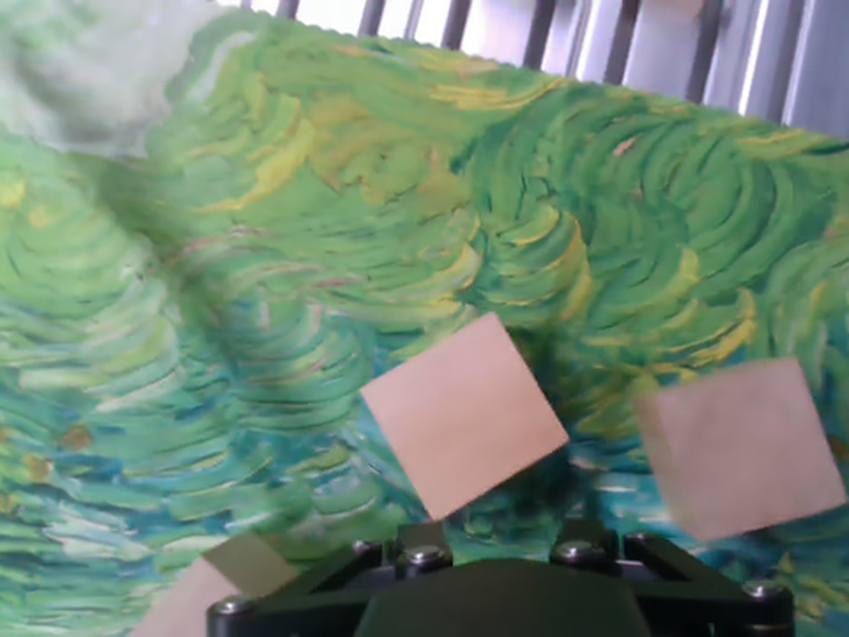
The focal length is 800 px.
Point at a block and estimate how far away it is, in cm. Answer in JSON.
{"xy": [460, 407], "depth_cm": 30.4}
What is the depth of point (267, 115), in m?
0.377
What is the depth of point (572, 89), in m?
0.380
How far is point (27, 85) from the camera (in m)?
0.375
